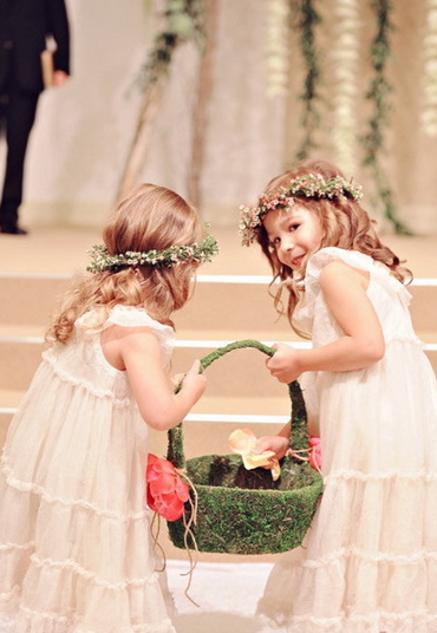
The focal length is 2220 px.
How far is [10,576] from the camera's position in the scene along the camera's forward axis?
5.42 metres

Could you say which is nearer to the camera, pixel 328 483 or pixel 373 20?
pixel 328 483

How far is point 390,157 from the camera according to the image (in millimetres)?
15014

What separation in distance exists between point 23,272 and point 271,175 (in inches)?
204

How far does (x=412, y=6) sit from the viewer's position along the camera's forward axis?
48.1 ft

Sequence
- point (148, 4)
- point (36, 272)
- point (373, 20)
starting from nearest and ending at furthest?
point (36, 272) → point (148, 4) → point (373, 20)

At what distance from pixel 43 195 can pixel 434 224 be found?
105 inches

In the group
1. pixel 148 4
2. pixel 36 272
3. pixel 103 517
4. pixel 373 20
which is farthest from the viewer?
pixel 373 20

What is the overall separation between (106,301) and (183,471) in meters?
0.45

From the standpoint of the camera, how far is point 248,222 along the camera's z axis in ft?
19.7

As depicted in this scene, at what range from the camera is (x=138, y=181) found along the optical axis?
1460 cm

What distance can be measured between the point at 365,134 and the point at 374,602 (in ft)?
31.0

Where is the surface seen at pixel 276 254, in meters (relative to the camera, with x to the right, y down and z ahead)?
(0.16, -0.17, 6.08)

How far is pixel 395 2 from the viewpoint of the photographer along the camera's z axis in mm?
14637

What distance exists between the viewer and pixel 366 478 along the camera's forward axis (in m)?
5.60

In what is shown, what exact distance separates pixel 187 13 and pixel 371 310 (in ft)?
26.1

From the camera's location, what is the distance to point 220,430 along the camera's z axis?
8238mm

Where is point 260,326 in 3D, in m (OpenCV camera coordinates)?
(0.18, 0.04, 9.55)

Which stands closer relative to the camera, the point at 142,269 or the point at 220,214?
the point at 142,269

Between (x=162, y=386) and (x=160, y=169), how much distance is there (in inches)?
387

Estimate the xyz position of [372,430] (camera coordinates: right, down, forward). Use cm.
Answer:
(39, 29, 562)

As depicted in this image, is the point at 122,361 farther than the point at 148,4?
No

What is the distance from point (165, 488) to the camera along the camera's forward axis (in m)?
5.21
